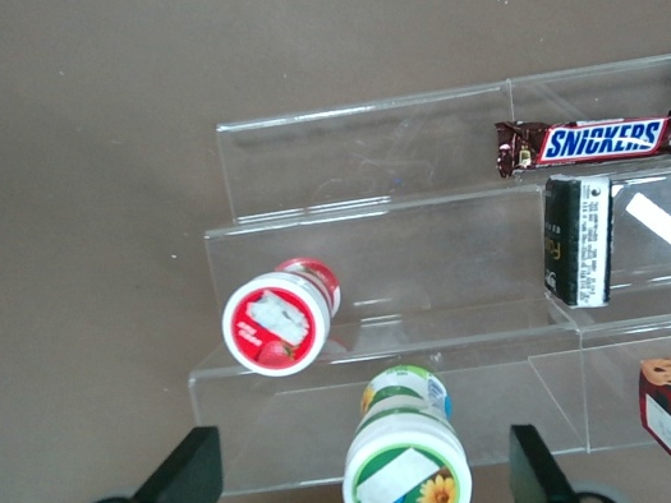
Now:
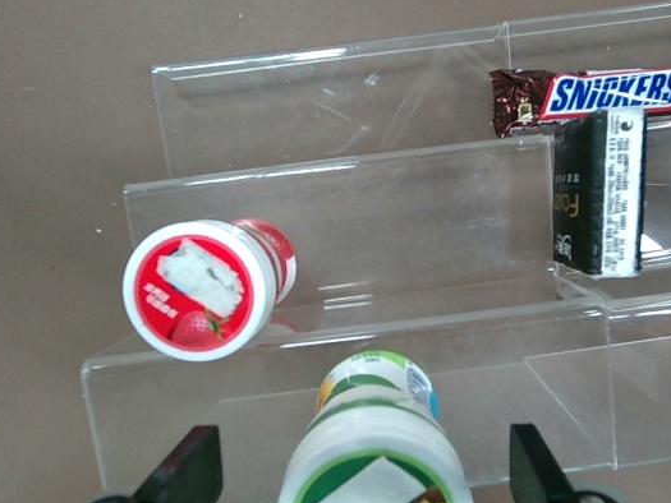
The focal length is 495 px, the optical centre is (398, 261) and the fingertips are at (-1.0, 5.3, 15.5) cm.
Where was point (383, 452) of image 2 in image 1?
[412, 445]
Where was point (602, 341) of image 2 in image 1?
[577, 358]
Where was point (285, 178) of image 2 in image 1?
[330, 224]
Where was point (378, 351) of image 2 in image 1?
[406, 366]
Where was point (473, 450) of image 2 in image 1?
[478, 438]
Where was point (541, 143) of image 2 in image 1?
[534, 192]
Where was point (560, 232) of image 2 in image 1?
[548, 268]
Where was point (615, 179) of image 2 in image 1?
[587, 233]
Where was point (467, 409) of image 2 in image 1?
[473, 407]
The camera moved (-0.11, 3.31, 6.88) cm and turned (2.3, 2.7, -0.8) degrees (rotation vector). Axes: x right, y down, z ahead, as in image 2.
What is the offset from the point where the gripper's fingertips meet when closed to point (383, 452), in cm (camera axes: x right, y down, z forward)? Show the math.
Match in image 1: (412, 445)
Lens distortion: small
With the camera's turn undone = (412, 445) rotated by (-2.3, -2.7, 0.8) degrees = (386, 468)
Parallax in y = 468 - 452 = 16 px
Pixels from centre = 468 - 261 = 207 px
Depth = (focal length · move down - pixels from centre · move ahead) / parallax = (495 · 3.31 - 207 · 6.88) / 16 = (1638.45 - 1424.16) / 16 = 214.29 / 16 = 13.4 cm
Right of the camera = (x - centre x) · depth / focal length = (383 - 398) · 13.4 / 495 = -0.4 cm
Down from the camera = (y - centre y) · depth / focal length = (452 - 261) · 13.4 / 495 = 5.2 cm
From the fingertips = (right, down, depth) - fingertips = (-0.4, 5.2, 13.4) - (-1.0, 5.3, 15.5) = (0.6, -0.1, -2.1) cm
If I closed now, would that point be between the fingertips? yes
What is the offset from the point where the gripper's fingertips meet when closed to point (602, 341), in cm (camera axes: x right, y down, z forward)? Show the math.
Match in image 1: (577, 358)
Lens distortion: small
With the camera's turn undone = (577, 358) rotated by (-2.3, -2.7, 0.8) degrees = (551, 379)
Parallax in x = 551 - 602 = -51 px
Pixels from centre = 551 - 398 = 153 px
Depth = (focal length · move right - pixels from centre · move ahead) / parallax = (495 · (-0.11) - 153 · 6.88) / (-51) = (-54.45 - 1052.64) / (-51) = -1107.09 / (-51) = 21.7 cm
Right of the camera = (x - centre x) · depth / focal length = (602 - 398) · 21.7 / 495 = 8.9 cm
Down from the camera = (y - centre y) · depth / focal length = (341 - 261) · 21.7 / 495 = 3.5 cm
From the fingertips = (right, down, depth) - fingertips = (8.9, 3.5, 21.7) - (-1.0, 5.3, 15.5) = (9.9, -1.8, 6.2) cm
If I closed now, would that point be between the fingertips? no
